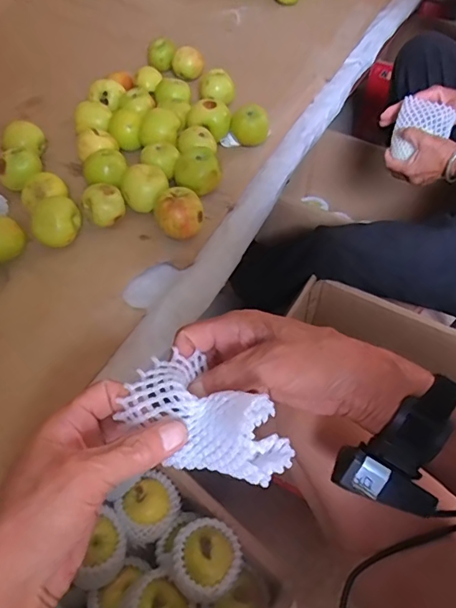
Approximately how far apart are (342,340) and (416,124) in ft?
1.905

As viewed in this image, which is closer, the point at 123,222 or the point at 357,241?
the point at 123,222

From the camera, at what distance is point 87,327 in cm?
50.9

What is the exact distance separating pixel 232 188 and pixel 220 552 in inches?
17.96

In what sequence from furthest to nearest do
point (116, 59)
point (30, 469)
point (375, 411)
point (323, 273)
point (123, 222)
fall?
point (116, 59), point (323, 273), point (123, 222), point (375, 411), point (30, 469)

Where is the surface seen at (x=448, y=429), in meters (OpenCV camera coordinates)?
(0.148, 0.084, 0.316)

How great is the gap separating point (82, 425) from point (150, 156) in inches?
17.98

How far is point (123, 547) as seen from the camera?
55.1cm

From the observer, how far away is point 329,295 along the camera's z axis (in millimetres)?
782

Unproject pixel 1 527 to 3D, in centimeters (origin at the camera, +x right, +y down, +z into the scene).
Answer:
(-11.4, 11.3, 23.7)

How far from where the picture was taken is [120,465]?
0.871 feet

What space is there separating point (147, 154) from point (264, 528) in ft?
1.952

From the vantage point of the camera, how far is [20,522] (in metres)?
0.239

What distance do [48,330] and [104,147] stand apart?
29.7 cm

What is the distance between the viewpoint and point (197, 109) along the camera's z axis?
70.1 centimetres

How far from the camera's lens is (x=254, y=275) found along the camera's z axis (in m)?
0.857

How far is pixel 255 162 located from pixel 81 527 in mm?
565

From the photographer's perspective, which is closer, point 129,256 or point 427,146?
point 129,256

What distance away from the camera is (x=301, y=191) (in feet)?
3.903

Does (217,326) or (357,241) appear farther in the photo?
(357,241)

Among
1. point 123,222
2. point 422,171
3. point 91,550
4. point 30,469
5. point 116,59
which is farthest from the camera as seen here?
point 116,59

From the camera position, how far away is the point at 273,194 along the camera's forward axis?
66.8 cm

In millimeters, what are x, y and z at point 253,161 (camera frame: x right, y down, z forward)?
(37, -211, 694)
